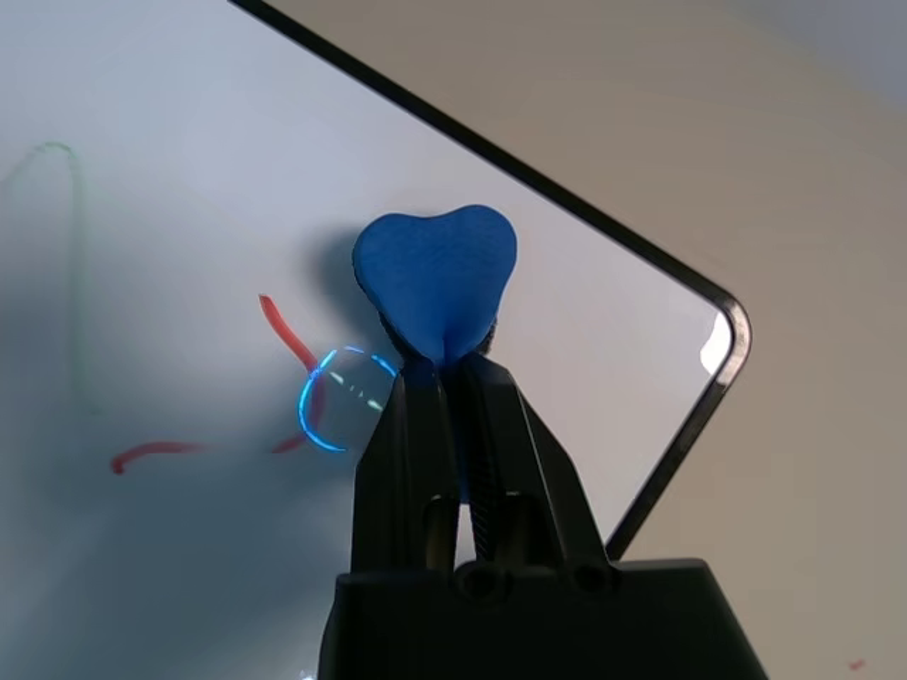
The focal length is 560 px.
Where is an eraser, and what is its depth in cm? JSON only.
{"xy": [435, 278], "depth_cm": 13.4}
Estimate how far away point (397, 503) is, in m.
0.084
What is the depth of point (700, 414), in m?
0.201
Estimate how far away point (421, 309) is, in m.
0.131
